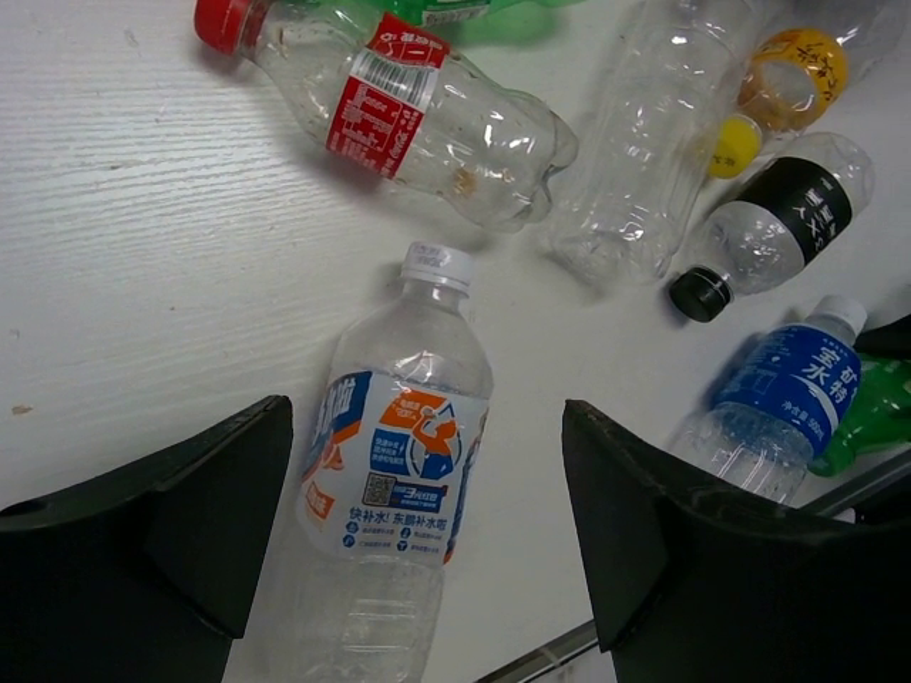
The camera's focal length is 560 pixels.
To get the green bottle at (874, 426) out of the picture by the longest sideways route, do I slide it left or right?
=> left
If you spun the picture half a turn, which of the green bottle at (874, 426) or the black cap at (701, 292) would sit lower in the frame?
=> the black cap
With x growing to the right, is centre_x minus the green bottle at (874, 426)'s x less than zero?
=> yes
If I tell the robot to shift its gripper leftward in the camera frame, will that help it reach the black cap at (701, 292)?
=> no
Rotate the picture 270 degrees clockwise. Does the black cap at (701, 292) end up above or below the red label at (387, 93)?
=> above
